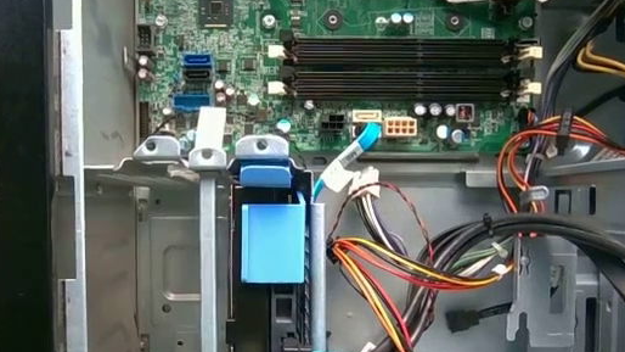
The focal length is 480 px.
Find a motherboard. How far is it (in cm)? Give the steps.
Position in the image: (320, 32)
Edges: (138, 40), (531, 40)
Apparent size = 531 − 138 = 393 px
True size ≈ 23.4 cm
Distance from the camera = focal length × true size / apparent size = 480 × 23.4 / 393 = 28.6 cm
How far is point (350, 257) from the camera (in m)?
0.278
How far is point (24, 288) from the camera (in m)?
0.142
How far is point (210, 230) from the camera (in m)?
0.162
